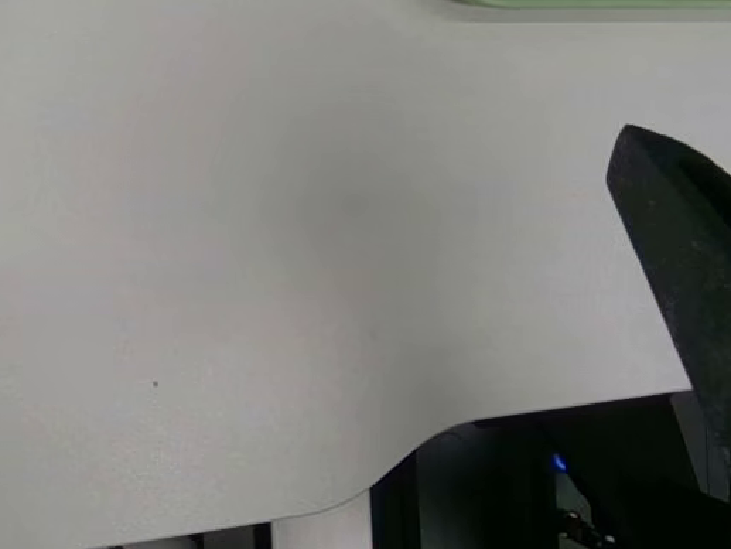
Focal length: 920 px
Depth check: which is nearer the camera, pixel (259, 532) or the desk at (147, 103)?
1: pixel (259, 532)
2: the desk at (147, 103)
2: the desk at (147, 103)
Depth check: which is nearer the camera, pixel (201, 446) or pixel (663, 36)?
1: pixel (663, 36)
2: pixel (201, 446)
2: pixel (201, 446)
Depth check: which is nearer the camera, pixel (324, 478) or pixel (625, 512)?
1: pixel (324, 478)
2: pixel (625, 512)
1: pixel (324, 478)
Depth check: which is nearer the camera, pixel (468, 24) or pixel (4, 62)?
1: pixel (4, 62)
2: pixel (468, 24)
1: pixel (4, 62)
